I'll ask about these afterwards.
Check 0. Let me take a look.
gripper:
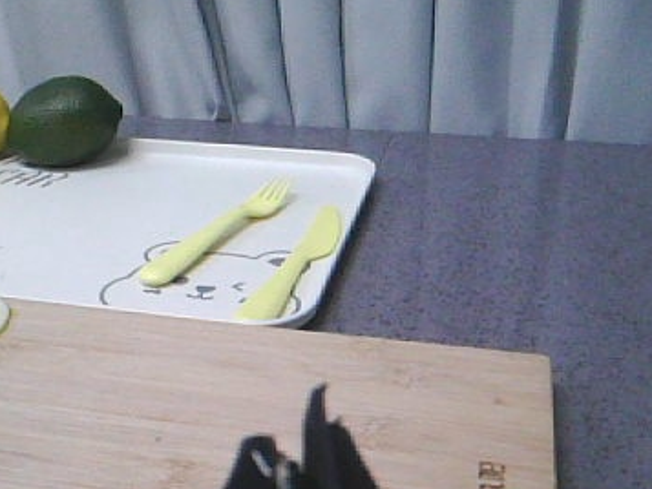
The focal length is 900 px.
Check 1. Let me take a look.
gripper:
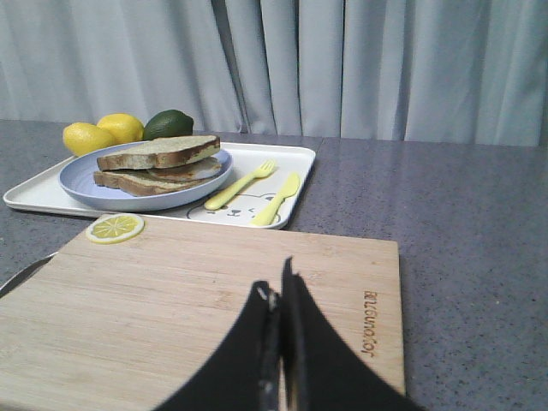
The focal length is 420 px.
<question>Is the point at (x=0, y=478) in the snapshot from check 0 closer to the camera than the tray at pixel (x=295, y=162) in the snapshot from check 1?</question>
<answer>yes</answer>
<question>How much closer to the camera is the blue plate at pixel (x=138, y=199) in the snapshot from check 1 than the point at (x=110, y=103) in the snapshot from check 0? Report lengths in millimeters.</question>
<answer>202 millimeters</answer>
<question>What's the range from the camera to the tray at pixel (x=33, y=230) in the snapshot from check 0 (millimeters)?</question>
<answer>583 millimeters</answer>
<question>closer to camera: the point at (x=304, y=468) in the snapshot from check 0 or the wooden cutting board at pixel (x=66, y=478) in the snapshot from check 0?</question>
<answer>the point at (x=304, y=468) in the snapshot from check 0</answer>
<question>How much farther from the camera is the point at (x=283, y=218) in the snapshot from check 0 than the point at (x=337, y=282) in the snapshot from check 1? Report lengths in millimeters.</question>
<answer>239 millimeters</answer>
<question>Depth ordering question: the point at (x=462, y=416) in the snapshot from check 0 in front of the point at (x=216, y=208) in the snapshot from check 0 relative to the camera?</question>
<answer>yes</answer>
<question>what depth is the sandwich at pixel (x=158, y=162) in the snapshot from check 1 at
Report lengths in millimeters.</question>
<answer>506 millimeters</answer>
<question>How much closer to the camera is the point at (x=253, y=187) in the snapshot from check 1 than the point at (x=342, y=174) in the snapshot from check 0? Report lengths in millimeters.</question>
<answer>95 millimeters</answer>
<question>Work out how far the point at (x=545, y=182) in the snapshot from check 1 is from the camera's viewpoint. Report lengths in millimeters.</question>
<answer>576 millimeters</answer>
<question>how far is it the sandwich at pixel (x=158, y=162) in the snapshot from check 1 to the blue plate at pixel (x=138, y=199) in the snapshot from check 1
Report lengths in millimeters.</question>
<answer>55 millimeters</answer>
